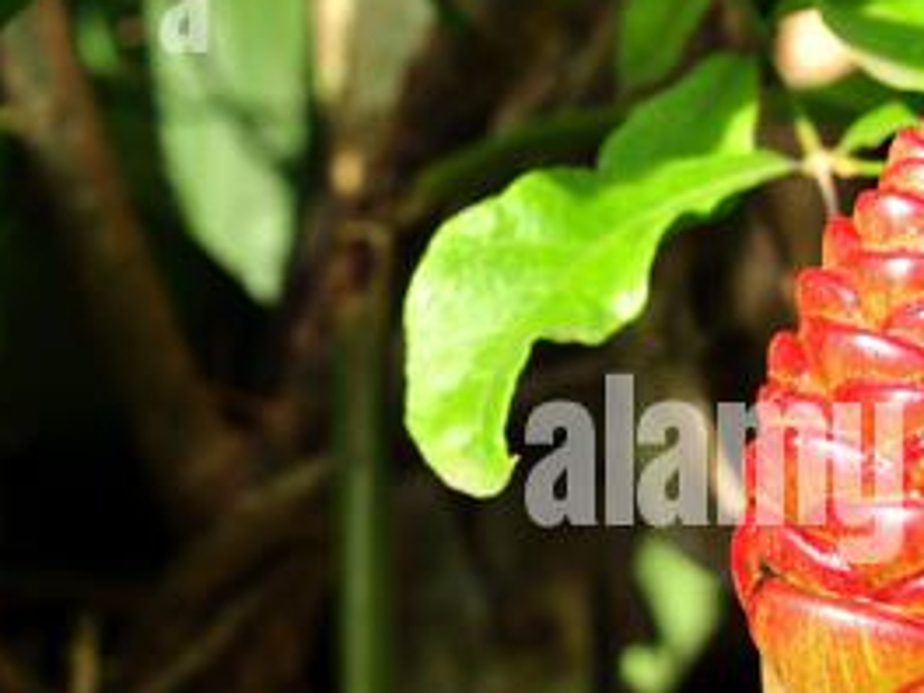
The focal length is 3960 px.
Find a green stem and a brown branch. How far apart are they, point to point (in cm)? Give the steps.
Green stem: pixel (369, 645), depth ≈ 68.5 cm
Brown branch: pixel (117, 267), depth ≈ 68.1 cm
Gap across the image ≈ 7.8 cm
Depth gap = 68.5 − 68.1 = 0.4 cm
Straight-line distance = √(gap across the image² + depth gap²) = √(7.8² + 0.4²) = 7.8 cm
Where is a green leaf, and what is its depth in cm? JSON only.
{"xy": [565, 264], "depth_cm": 52.3}
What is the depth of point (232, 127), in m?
0.701
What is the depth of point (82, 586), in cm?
73.5
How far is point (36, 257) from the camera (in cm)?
70.5
